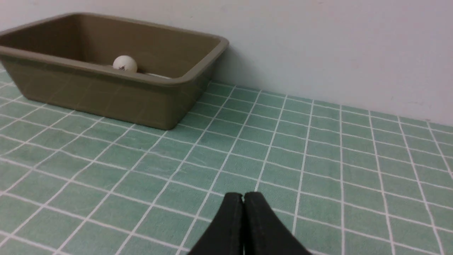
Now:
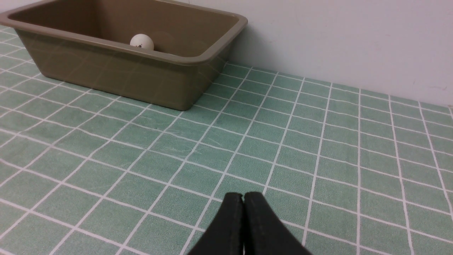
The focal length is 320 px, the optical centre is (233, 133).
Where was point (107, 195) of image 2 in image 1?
[90, 217]
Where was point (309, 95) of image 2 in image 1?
[292, 112]
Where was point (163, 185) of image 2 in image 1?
[147, 206]
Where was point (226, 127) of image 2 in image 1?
[210, 145]
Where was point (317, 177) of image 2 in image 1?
[301, 193]
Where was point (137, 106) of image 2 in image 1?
[121, 127]
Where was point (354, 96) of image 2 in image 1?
[335, 112]
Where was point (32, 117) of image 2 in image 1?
[13, 140]
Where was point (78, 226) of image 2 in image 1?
[61, 250]
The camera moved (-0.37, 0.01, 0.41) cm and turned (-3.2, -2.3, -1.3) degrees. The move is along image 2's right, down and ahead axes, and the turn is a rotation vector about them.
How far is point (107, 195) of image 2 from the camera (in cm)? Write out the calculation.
Match in image 1: (90, 217)
Lens distortion: small
Without the rotation = (90, 217) rotated by (3.2, 2.3, 1.3) degrees = (105, 194)
Parallax in x = 105 − 107 = -2 px, too small to triangulate
Estimated depth ≈ 31.7 cm
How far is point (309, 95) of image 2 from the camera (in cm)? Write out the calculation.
Match in image 1: (292, 112)
Lens distortion: small
Without the rotation = (292, 112) rotated by (3.2, 2.3, 1.3) degrees = (306, 95)
Parallax in x = 306 − 309 = -3 px, too small to triangulate
Estimated depth ≈ 53.5 cm
